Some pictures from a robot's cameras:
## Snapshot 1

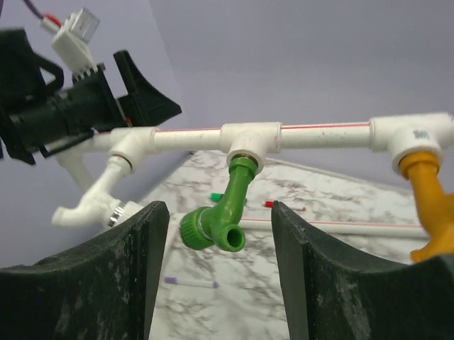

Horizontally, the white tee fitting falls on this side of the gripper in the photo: right
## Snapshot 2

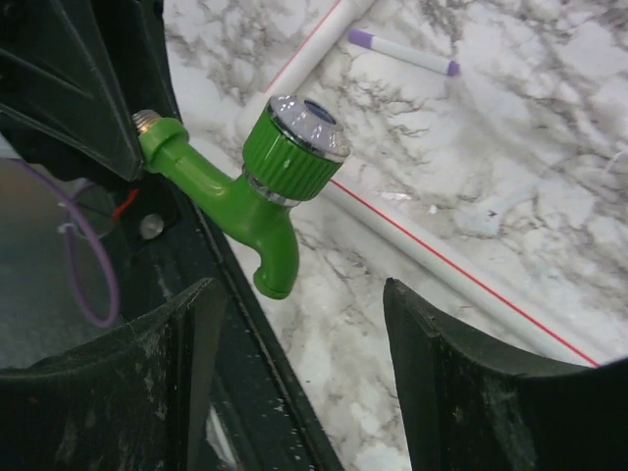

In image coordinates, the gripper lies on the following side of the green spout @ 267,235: right.
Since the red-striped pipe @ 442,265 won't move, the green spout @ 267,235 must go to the right in the image to meet it.
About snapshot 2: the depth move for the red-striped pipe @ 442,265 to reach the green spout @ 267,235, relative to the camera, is closer
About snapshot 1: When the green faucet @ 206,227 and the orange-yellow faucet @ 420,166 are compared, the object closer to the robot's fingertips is the green faucet.
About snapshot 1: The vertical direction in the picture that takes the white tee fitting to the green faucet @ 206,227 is down.
